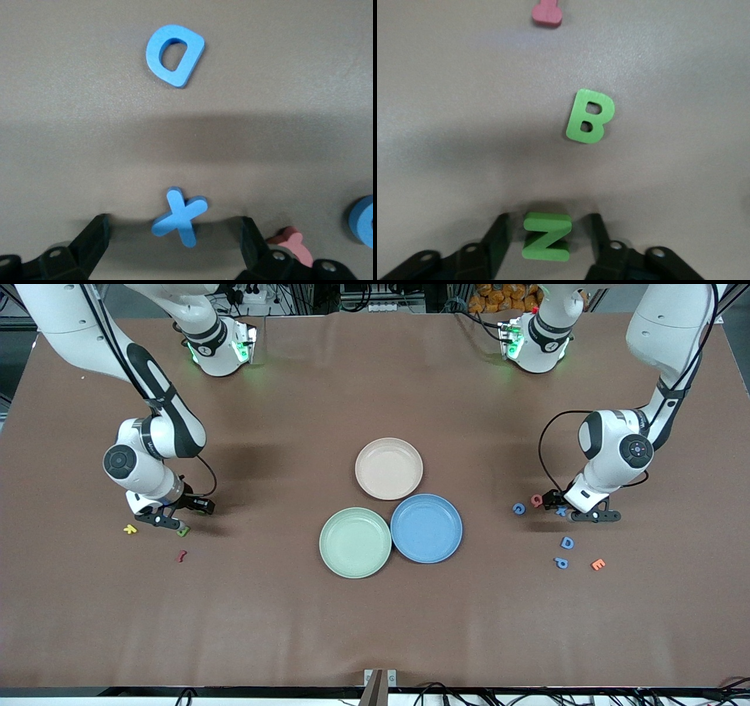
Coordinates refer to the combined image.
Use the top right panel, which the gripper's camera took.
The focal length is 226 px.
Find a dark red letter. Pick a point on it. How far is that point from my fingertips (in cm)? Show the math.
Where the fingertips would meet: at (549, 223), depth ≈ 16.4 cm
Dark red letter: at (547, 12), depth ≈ 12.5 cm
Forward = object depth - fingertip depth = 12.5 - 16.4 = -3.9 cm
Right of the fingertips ≈ 0.1 cm
Down from the fingertips ≈ -13.2 cm
Total distance = sqrt(forward^2 + right^2 + down^2) = sqrt((-3.9)^2 + 0.1^2 + (-13.2)^2) = 13.8 cm
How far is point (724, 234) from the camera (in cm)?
15.2
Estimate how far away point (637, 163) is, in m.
0.14
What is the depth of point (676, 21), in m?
0.13
